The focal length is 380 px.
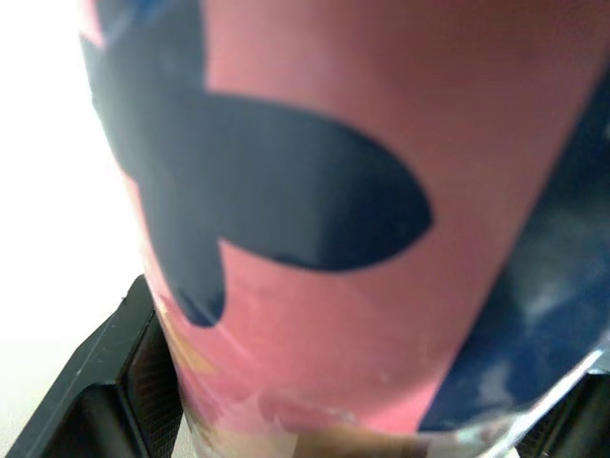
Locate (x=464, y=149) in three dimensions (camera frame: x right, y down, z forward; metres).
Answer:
(0.017, -0.009, 0.041)

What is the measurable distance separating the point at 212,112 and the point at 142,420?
5.2cm

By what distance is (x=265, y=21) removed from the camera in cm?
3.8

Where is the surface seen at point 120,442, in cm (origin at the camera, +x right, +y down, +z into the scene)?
(-3.1, 3.5, 6.2)

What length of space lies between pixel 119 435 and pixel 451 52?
2.88 inches

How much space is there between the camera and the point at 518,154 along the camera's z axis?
4.1 centimetres

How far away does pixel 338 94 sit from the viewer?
0.128 ft

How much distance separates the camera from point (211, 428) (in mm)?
66

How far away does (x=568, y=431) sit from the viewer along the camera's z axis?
0.201 feet

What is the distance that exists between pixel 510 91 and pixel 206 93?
33 millimetres

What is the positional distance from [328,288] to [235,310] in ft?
0.05

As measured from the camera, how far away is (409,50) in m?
0.04

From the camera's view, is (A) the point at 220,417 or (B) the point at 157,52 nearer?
(B) the point at 157,52

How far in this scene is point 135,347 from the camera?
0.06 meters

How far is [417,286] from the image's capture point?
48 millimetres

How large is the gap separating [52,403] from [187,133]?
0.149 ft

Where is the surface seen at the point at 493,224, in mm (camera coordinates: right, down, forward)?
(22, -1, 44)

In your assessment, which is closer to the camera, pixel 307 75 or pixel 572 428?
pixel 307 75

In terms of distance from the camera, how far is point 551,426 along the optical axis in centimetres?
6.4

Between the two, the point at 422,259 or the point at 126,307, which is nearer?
the point at 422,259
